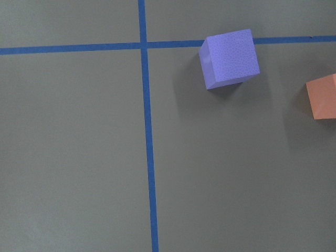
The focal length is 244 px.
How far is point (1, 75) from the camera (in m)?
0.36
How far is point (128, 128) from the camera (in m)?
0.37
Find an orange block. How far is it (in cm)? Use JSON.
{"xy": [321, 97], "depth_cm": 35.7}
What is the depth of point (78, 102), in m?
0.37
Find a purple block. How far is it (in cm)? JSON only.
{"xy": [230, 59], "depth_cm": 32.1}
